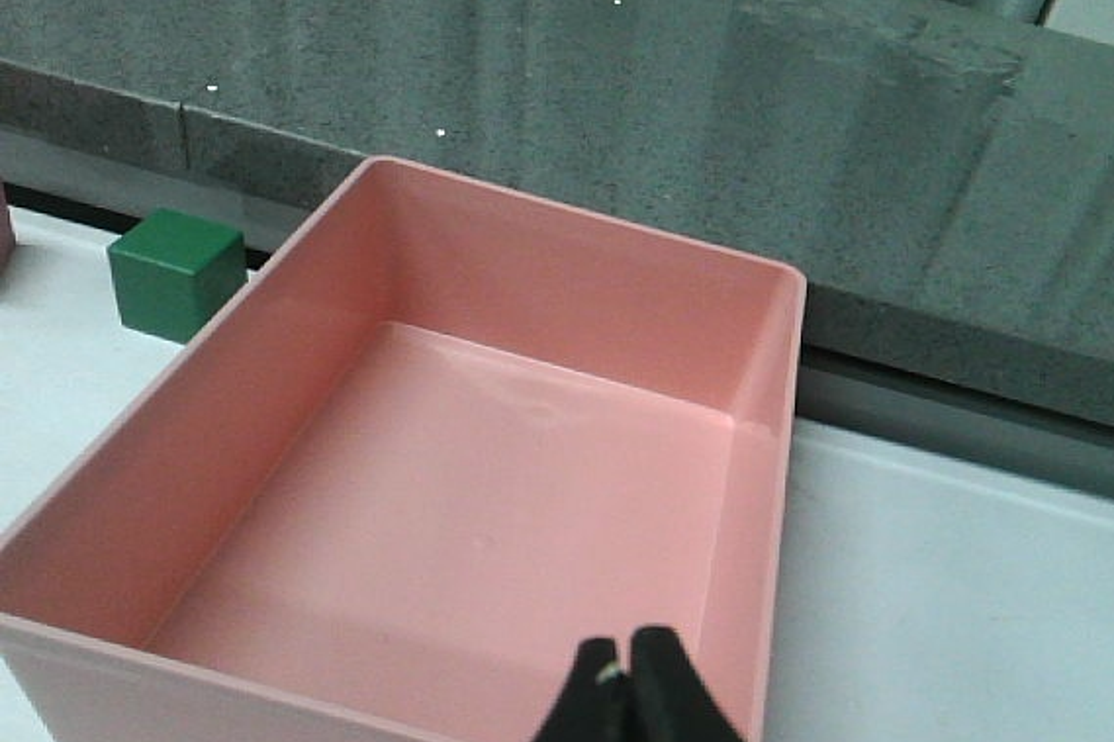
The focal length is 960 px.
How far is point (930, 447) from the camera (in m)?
0.58
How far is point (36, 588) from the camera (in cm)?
31.0
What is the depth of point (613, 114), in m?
0.63
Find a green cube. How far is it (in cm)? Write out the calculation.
Location: (177, 265)
Edge pixels: (157, 333), (190, 217)
Apparent span = sqrt((190 - 157)^2 + (333 - 217)^2) = 121 px
Physical span: about 6.5 cm
Depth = focal length * physical span / apparent span = 960 * 6.5 / 121 = 51.6 cm
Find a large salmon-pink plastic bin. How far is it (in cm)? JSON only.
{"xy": [476, 437], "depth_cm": 50.8}
